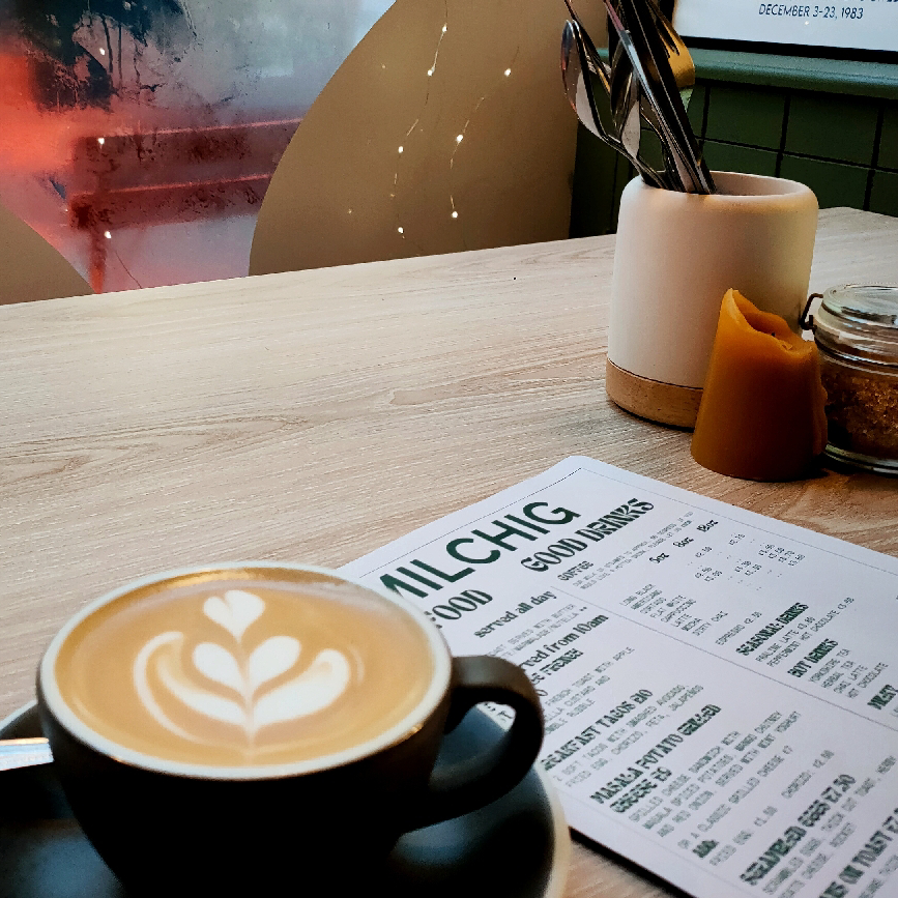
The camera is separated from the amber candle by 0.66 metres.
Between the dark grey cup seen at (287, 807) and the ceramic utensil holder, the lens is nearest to the dark grey cup.
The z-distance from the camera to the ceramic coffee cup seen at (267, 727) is 0.34 metres.
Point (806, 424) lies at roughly 0.67 metres from the camera.
